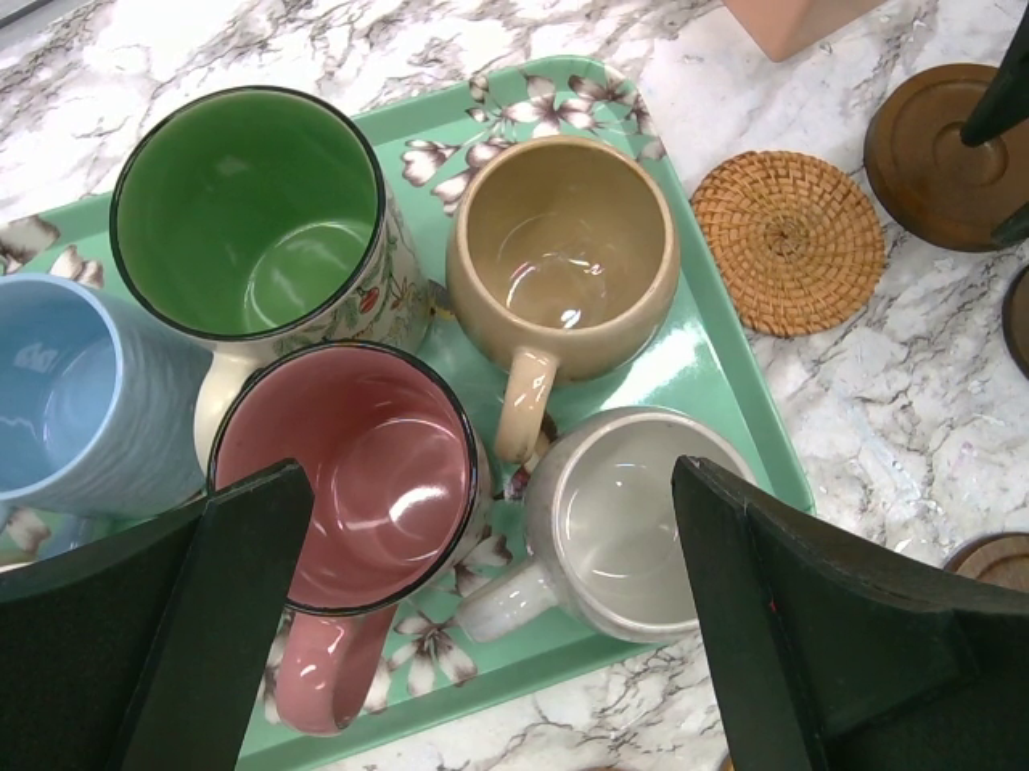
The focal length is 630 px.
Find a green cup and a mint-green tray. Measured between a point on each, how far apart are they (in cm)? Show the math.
Green cup: at (262, 240), depth ≈ 31.0 cm
Mint-green tray: at (434, 140), depth ≈ 35.4 cm
Offset across the image ≈ 10.4 cm
Depth offset = 35.4 − 31.0 = 4.4 cm
Total distance = √(offset across the image² + depth offset²) = √(10.4² + 4.4²) = 11.3 cm
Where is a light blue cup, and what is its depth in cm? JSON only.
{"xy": [98, 381], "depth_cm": 31.7}
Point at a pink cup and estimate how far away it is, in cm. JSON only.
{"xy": [388, 448], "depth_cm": 30.7}
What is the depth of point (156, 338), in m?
0.26
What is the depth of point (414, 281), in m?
0.28
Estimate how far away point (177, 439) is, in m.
0.27
